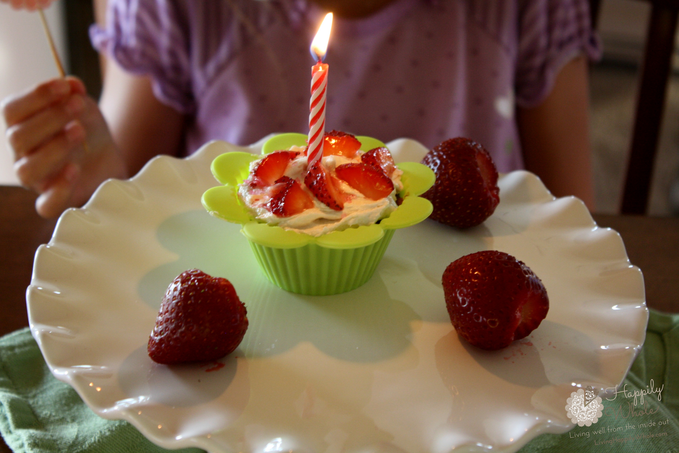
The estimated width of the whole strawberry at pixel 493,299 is 36 millimetres.
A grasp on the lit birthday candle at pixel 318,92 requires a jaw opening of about 5 millimetres.
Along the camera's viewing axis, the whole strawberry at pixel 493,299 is 297 millimetres out.
